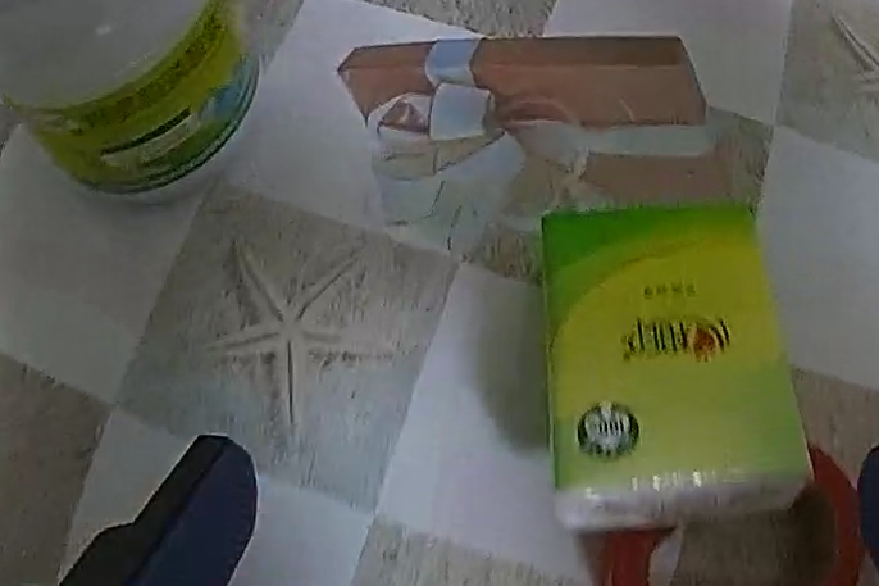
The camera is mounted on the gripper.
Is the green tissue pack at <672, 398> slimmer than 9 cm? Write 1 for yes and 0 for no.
1
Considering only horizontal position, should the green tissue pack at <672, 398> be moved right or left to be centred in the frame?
left
